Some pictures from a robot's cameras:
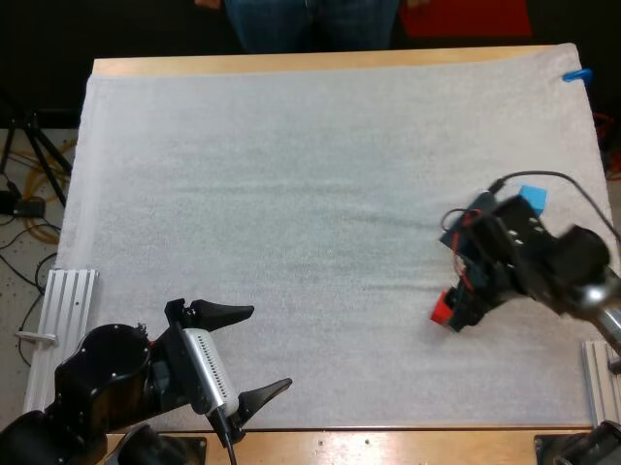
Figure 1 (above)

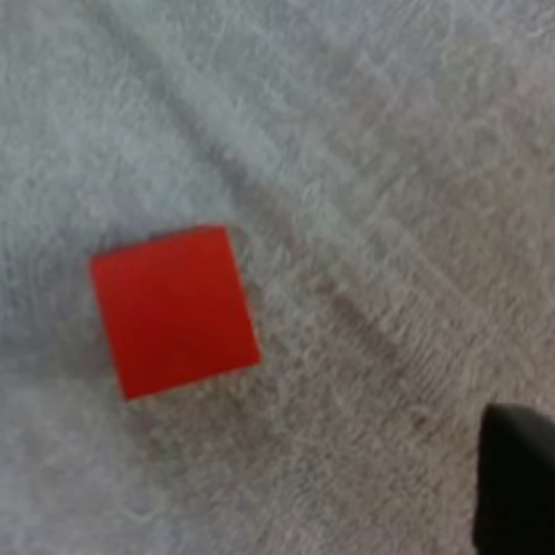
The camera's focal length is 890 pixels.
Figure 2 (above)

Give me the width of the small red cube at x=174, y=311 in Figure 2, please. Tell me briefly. Roughly 40 millimetres.
